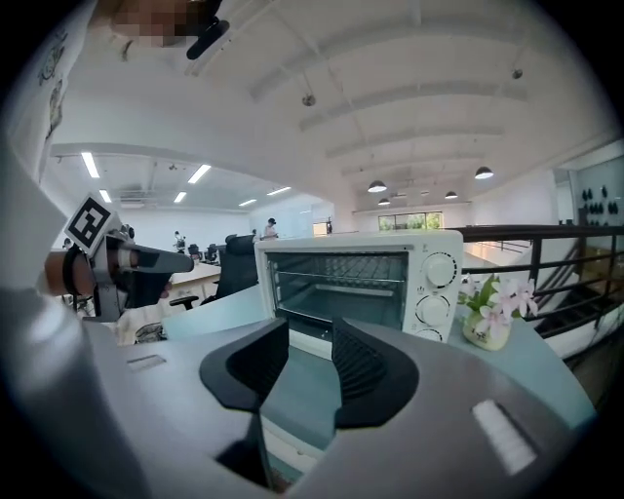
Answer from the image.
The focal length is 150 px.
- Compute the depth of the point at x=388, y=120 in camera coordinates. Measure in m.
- 2.55 m from the camera.
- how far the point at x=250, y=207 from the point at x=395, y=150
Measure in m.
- My estimate is 5.60 m.
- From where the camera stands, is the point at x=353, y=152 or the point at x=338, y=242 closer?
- the point at x=338, y=242
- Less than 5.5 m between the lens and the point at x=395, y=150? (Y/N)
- Y
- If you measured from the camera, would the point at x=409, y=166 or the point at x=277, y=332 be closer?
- Closer: the point at x=277, y=332
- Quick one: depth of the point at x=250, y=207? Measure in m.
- It's 5.73 m away.
